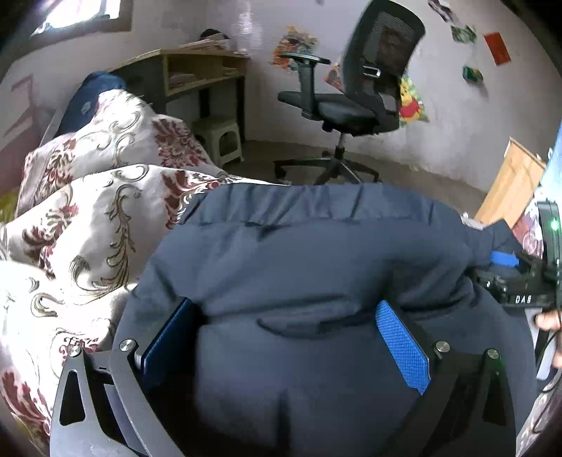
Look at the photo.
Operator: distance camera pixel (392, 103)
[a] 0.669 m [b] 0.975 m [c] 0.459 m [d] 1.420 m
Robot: [a] 0.669 m
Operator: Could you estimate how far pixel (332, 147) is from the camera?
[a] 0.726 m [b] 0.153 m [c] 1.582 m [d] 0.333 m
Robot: [c] 1.582 m
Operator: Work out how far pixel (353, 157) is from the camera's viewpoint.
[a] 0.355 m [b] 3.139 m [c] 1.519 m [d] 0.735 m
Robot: [c] 1.519 m
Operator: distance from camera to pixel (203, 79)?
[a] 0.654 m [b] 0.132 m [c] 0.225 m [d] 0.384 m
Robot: [a] 0.654 m
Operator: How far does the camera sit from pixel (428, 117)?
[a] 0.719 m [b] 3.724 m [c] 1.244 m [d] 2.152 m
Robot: [c] 1.244 m
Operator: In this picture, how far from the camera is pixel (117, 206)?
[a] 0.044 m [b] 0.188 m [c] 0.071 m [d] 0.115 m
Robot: [b] 0.188 m
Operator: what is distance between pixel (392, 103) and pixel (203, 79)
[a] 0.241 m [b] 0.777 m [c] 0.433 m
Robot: [b] 0.777 m
